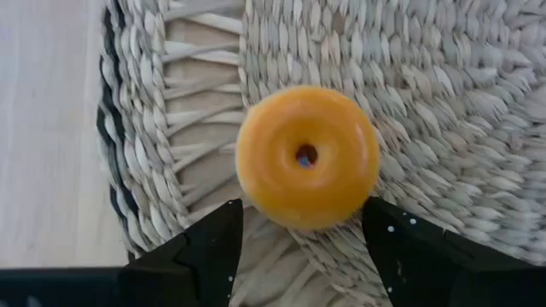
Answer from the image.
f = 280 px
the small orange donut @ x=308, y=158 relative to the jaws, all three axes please Right: 0.0in, up: 0.9in and back: 0.4in.
